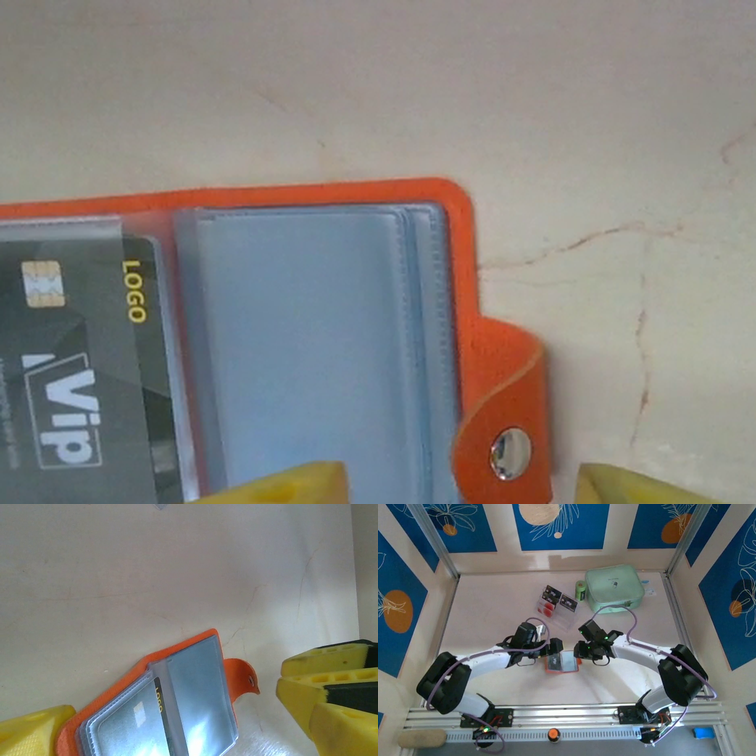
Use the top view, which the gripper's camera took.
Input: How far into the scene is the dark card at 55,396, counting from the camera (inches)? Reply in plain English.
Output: Along the camera's viewing axis, the dark card at 55,396 is 6 inches out.
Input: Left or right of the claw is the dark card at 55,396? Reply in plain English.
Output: To reach the dark card at 55,396, the hand has to go left.
